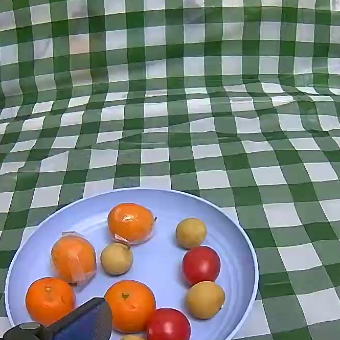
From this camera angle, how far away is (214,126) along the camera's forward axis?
1.622 ft

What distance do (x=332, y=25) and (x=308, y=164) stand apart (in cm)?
30.3

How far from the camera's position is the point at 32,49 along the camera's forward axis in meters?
0.579

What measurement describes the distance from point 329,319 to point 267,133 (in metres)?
0.279

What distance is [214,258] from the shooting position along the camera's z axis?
28.4 centimetres

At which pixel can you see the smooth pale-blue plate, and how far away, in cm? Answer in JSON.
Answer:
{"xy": [239, 249], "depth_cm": 29.6}

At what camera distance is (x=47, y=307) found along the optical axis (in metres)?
0.251

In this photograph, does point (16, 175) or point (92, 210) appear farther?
point (16, 175)

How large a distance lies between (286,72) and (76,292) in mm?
492

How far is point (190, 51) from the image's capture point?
0.593 metres

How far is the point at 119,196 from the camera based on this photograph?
360 millimetres

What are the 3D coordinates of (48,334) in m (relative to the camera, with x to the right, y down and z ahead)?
(-0.035, 0.043, 0.093)

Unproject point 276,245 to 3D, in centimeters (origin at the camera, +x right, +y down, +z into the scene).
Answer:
(9.5, 6.7, 32.7)

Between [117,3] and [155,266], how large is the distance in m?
0.429

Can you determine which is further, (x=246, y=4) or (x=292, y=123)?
(x=246, y=4)

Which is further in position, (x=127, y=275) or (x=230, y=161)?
(x=230, y=161)

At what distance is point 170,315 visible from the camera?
24.0 centimetres

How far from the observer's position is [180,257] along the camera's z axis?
0.315 meters
